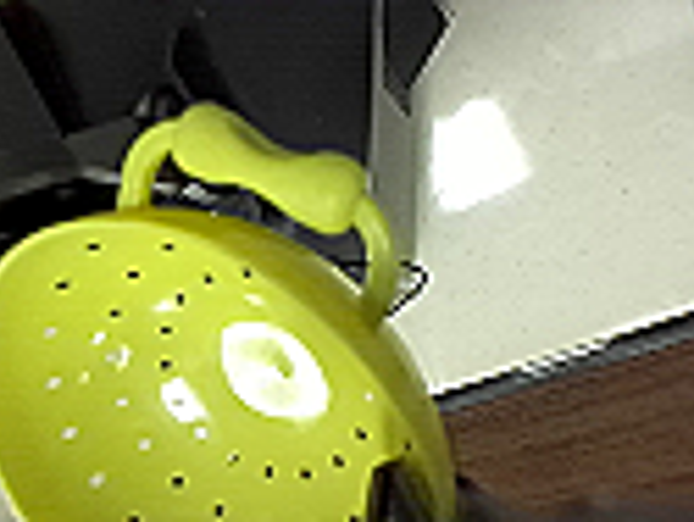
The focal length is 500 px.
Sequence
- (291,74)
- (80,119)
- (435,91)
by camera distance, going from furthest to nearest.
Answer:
(435,91)
(80,119)
(291,74)

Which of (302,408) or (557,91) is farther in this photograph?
(557,91)

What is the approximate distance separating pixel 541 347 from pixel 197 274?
31.09 inches

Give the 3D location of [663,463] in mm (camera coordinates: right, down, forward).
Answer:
(525, 337, 841)

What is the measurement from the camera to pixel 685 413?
0.81 metres

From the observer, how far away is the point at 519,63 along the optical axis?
2.354ft

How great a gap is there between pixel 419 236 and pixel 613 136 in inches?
12.38

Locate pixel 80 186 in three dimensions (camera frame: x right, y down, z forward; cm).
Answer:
(-18.4, -5.2, 34.4)

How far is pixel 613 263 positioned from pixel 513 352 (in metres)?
0.21

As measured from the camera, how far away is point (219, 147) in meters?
0.14

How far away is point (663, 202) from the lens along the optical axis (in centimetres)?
73.1

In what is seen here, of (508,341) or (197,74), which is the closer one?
(197,74)

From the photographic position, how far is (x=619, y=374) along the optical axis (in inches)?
32.16

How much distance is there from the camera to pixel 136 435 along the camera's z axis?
0.16 m

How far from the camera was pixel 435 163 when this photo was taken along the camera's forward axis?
2.591 feet

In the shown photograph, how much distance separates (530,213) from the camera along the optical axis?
77.8 cm

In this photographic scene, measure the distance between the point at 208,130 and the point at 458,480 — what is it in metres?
0.13

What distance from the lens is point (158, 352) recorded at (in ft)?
0.53

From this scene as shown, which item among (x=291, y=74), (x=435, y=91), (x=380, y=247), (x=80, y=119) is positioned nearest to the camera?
(x=380, y=247)

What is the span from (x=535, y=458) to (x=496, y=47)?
0.69 metres

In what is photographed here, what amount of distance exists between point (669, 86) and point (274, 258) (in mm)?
747

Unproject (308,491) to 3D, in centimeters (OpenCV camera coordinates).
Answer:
(-1.2, 7.2, 15.7)

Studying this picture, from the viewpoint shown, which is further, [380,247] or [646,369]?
[646,369]
